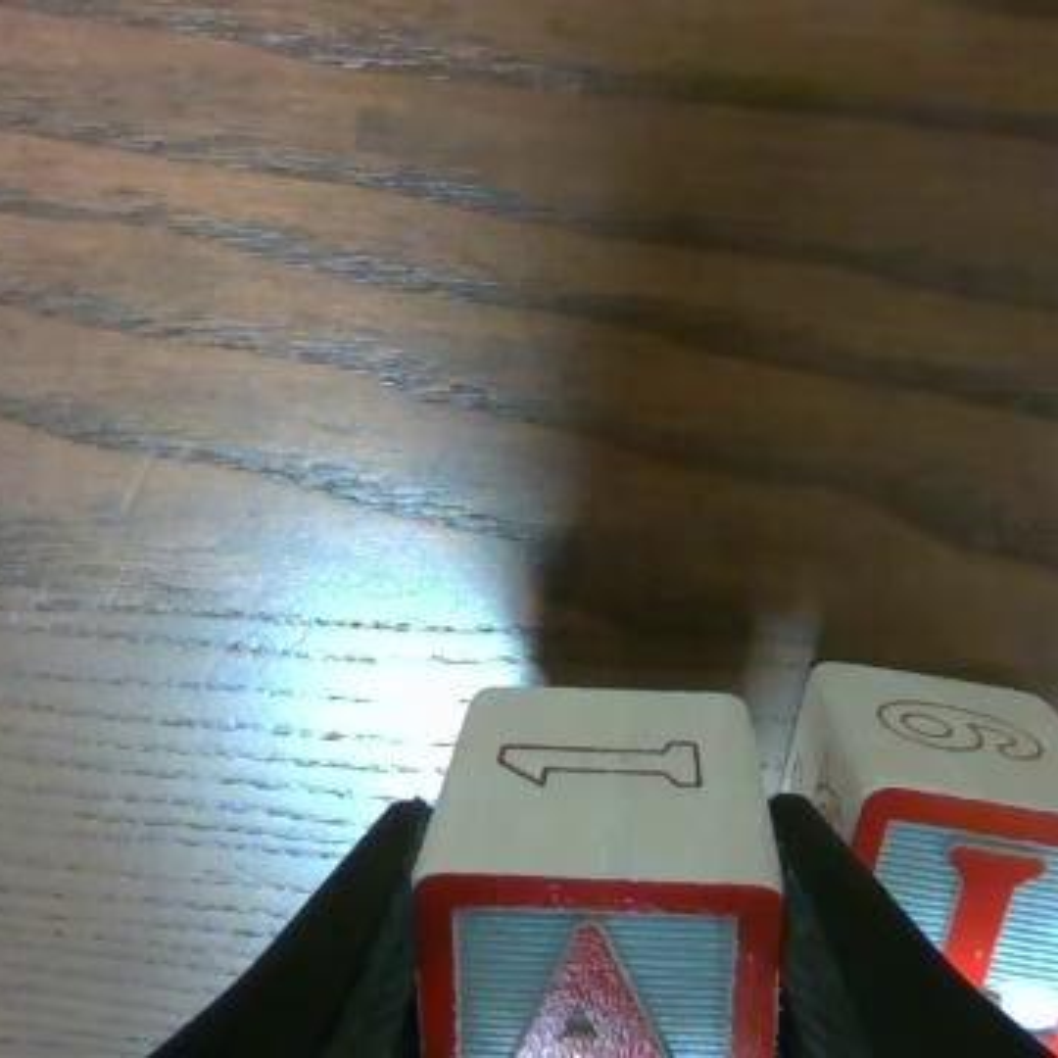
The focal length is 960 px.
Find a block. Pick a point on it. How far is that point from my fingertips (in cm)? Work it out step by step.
Where the fingertips would meet: pixel (580, 875), depth ≈ 9.5 cm
Block: pixel (601, 862), depth ≈ 7.4 cm
Forward = object depth - fingertip depth = 7.4 - 9.5 = -2.1 cm
Right of the fingertips ≈ 0.2 cm
Down from the fingertips ≈ -0.9 cm
Straight-line distance = √(forward² + right² + down²) = √((-2.1)² + 0.2² + (-0.9)²) = 2.3 cm
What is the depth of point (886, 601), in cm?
11.6
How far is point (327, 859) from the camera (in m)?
0.131
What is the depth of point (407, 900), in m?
0.077
